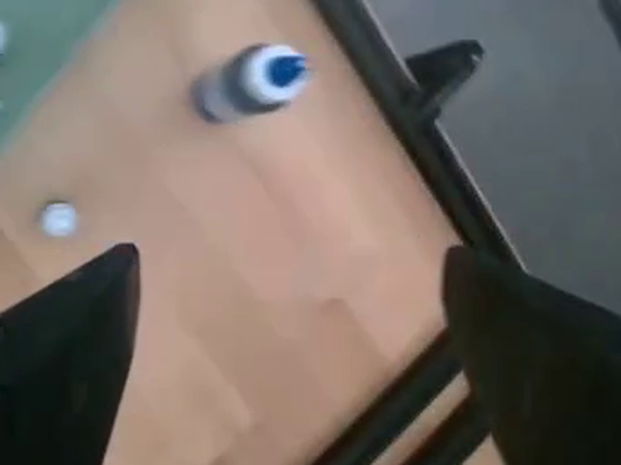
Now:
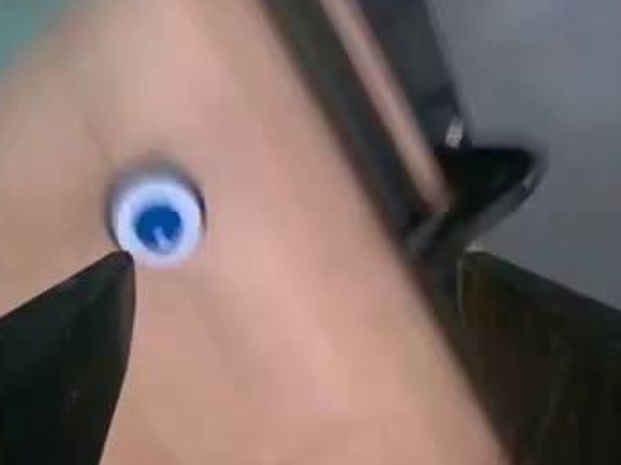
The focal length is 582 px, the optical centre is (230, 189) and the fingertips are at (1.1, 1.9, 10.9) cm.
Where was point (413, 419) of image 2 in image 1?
[418, 251]
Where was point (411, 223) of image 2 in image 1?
[404, 98]
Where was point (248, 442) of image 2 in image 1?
[306, 278]
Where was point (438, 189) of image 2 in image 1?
[414, 77]
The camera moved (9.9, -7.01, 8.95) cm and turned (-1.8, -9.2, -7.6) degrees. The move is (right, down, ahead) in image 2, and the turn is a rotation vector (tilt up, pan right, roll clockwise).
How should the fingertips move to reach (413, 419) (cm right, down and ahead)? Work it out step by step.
In image 1: (418, 251)
Lens distortion: small
With the camera's turn undone = (418, 251) rotated by (1.8, 9.2, 7.6) degrees = (517, 268)
Parallax in y = 268 - 419 = -151 px
Pixels from centre = 268 - 189 = 79 px
Depth = (focal length * move down - pixels from centre * move ahead) / parallax = (582 * (-7.01) - 79 * 8.95) / (-151) = (-4079.82 - 707.05) / (-151) = -4786.87 / (-151) = 31.7 cm
Right of the camera: about 10.1 cm
Down from the camera: about 12.6 cm
From the fingertips = (right, down, depth) - fingertips = (10.1, 12.6, 31.7) - (1.1, 1.9, 10.9) = (9.0, 10.7, 20.8) cm
Is that point where the fingertips would close? no
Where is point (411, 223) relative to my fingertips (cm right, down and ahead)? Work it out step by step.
In image 1: (404, 98)
Lens distortion: small
With the camera's turn undone = (404, 98) rotated by (1.8, 9.2, 7.6) degrees = (526, 105)
Parallax in y = 105 - 223 = -118 px
Pixels from centre = 105 - 189 = -84 px
Depth = (focal length * move down - pixels from centre * move ahead) / parallax = (582 * (-7.01) - (-84) * 8.95) / (-118) = (-4079.82 - (-751.8)) / (-118) = -3328.02 / (-118) = 28.2 cm
Right of the camera = (x - centre x) * depth / focal length = (411 - 230) * 28.2 / 582 = 8.8 cm
Down from the camera = (y - centre y) * depth / focal length = (223 - 189) * 28.2 / 582 = 1.6 cm
From the fingertips = (right, down, depth) - fingertips = (8.8, 1.6, 28.2) - (1.1, 1.9, 10.9) = (7.7, -0.3, 17.3) cm
Is that point where the fingertips would close? no
